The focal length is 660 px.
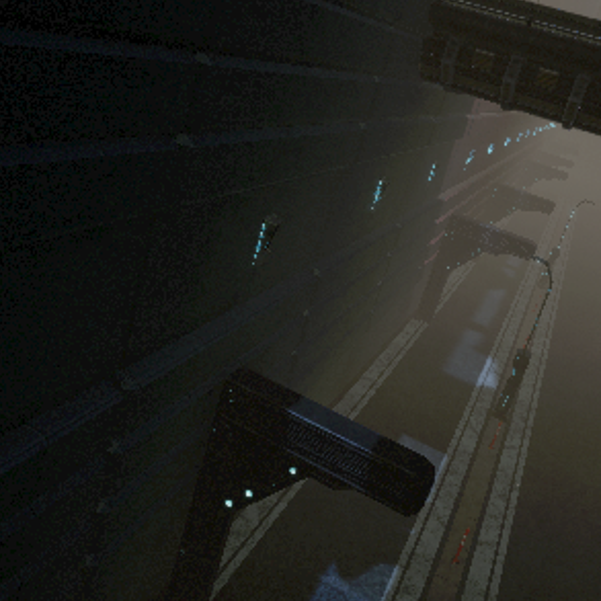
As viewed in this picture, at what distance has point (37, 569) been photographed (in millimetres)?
8209

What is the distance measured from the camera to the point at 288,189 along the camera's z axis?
10691 mm

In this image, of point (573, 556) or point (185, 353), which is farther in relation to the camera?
point (573, 556)

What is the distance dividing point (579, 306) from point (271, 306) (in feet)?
97.5

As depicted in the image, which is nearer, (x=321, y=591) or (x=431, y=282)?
(x=321, y=591)

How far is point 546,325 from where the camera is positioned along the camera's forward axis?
3233 cm

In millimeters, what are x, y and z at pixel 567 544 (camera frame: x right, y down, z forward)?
(6954, 6215, 17644)

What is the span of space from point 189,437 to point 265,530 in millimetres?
5365

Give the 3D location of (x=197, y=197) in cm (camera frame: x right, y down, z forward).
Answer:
(-121, -125, 778)

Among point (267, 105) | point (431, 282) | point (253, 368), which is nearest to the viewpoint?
point (267, 105)

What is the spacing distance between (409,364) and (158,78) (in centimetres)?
1964

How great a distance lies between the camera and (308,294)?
1332 centimetres

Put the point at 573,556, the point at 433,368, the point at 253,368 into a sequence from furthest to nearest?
the point at 433,368
the point at 573,556
the point at 253,368

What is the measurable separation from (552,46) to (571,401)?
16.8m

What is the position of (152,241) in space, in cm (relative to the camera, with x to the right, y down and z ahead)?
(-171, -73, 771)

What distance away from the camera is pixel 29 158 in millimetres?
5233

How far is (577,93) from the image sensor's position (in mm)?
12201

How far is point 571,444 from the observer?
2239cm

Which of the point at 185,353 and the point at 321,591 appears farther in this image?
the point at 321,591

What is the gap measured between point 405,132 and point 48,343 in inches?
415

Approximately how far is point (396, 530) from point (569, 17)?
39.6 ft

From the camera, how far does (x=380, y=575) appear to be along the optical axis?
15058 millimetres

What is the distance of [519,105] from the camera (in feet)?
44.1
